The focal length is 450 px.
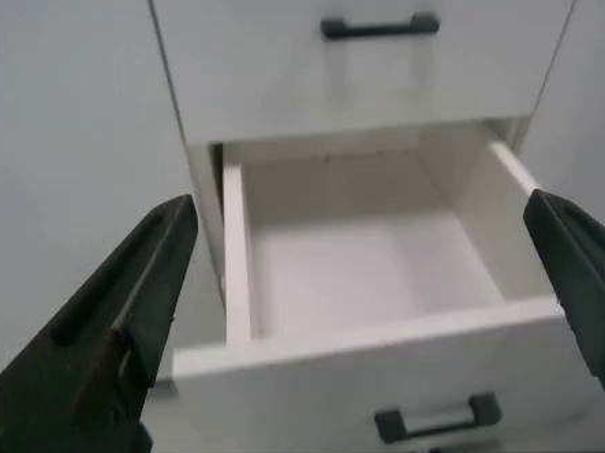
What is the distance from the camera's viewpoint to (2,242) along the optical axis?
0.49m

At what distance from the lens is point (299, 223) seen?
1.934 feet

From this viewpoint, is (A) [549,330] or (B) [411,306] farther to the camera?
(B) [411,306]

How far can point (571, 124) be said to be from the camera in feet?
1.67

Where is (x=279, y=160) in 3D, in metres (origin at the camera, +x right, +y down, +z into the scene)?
(-0.035, -0.100, 0.679)

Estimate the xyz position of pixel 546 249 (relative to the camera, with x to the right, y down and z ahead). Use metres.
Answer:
(0.065, 0.006, 0.114)

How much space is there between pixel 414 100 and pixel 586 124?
23.8 cm

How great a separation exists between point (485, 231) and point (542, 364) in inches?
8.21

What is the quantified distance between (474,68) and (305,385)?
0.34 m

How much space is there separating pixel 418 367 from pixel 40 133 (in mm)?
384

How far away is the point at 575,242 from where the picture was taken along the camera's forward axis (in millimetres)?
102

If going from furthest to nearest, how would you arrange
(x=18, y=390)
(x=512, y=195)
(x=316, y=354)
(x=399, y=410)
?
1. (x=512, y=195)
2. (x=399, y=410)
3. (x=316, y=354)
4. (x=18, y=390)

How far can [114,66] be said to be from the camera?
0.38 metres

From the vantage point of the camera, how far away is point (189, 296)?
0.60 meters

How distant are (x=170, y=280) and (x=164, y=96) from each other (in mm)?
333

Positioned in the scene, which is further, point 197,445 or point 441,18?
point 197,445

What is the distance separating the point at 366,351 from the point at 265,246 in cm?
29.2

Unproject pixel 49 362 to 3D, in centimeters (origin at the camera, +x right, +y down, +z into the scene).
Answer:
(-4.4, 2.4, 8.0)

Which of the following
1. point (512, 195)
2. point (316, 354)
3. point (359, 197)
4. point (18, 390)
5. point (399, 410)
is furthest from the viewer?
point (359, 197)

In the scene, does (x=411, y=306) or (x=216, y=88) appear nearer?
(x=216, y=88)

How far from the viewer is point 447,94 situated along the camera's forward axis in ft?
1.49

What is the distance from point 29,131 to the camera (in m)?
0.41

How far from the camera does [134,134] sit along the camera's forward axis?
1.411 ft
